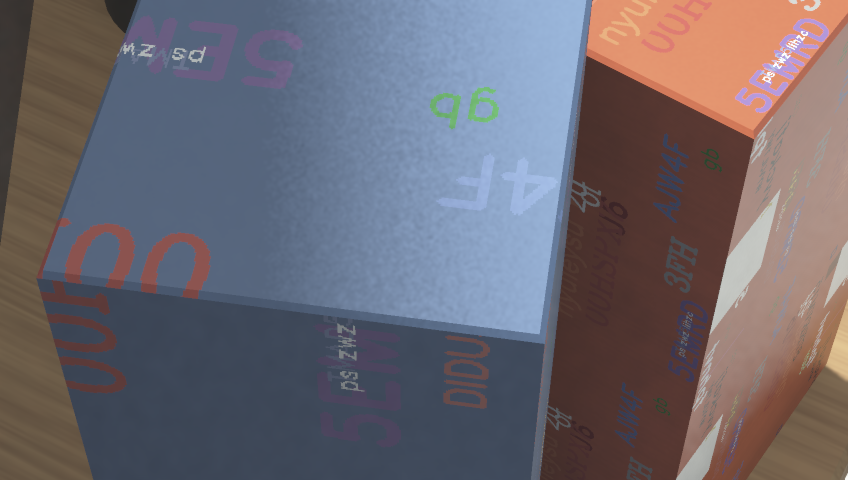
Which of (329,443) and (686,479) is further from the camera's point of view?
(686,479)

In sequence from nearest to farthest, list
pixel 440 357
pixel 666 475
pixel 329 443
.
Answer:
pixel 440 357
pixel 329 443
pixel 666 475

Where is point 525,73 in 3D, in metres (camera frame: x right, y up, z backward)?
(0.014, 0.024, -0.251)

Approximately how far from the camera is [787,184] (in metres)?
0.30

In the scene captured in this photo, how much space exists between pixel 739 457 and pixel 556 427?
6.0 centimetres

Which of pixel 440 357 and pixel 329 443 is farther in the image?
pixel 329 443

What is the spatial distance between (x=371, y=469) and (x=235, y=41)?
0.07m

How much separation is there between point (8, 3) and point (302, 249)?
285 millimetres

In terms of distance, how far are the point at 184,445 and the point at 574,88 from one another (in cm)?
7.7

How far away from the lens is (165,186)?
0.24 meters

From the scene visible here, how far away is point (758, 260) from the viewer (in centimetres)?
31.3

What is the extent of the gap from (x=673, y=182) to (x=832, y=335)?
16.1 cm

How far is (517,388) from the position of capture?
23.1cm

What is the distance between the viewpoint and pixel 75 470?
1.400 ft

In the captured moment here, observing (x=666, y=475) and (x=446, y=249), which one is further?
(x=666, y=475)

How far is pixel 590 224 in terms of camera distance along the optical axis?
307 millimetres

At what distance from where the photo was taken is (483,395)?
0.768 feet

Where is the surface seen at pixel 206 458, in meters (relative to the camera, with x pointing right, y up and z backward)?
(-0.032, -0.032, -0.259)

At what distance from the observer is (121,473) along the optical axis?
0.874 feet

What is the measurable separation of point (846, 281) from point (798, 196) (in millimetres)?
100

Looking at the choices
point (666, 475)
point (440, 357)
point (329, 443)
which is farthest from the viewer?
point (666, 475)

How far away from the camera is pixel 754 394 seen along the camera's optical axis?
0.38m

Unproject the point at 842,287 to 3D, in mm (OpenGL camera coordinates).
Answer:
(97, -11, -408)
